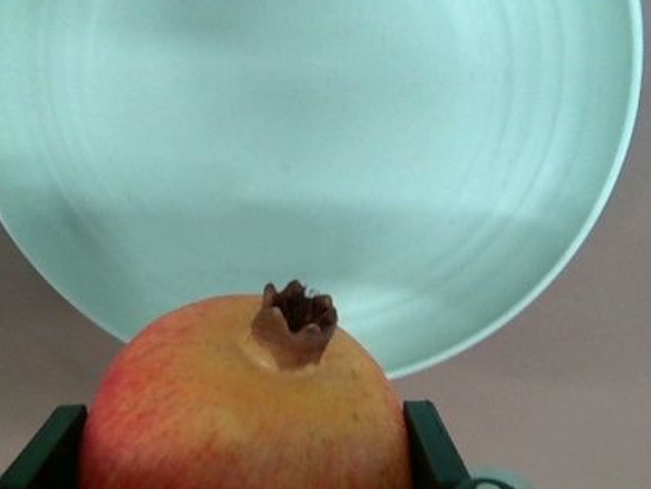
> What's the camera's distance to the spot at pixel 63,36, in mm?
205 millimeters
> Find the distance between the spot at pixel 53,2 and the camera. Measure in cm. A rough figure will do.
20 centimeters
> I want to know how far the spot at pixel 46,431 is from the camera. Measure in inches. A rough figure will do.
5 inches
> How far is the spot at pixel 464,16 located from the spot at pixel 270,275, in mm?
121 millimeters
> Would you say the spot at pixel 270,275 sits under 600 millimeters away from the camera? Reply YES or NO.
YES
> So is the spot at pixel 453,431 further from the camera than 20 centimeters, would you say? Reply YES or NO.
YES
